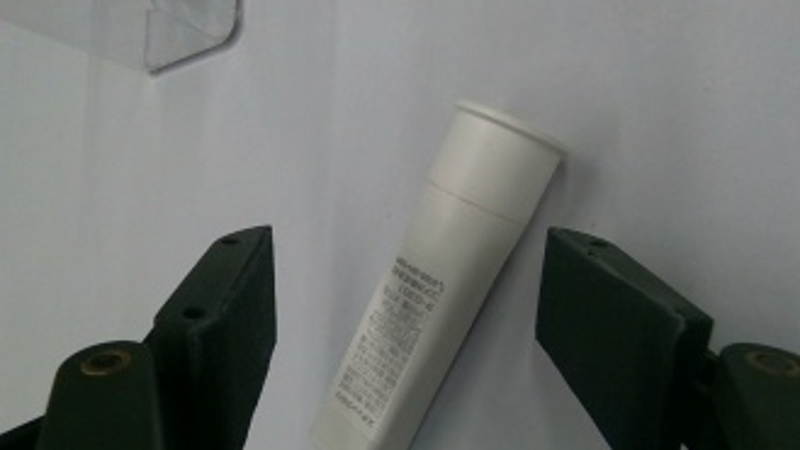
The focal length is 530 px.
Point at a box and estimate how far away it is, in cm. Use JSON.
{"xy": [120, 20], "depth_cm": 17.5}
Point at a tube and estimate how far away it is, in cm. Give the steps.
Pixel: (438, 285)
Opposite edges: (382, 276), (474, 319)
Size in pixels = √((474 − 382)² + (319 − 276)²) = 102 px
Physical size ≈ 2.3 cm
Distance = focal length × physical size / size in pixels = 530 × 2.3 / 102 = 12.0 cm
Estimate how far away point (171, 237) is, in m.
0.204
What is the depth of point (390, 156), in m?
0.149
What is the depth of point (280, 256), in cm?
17.0
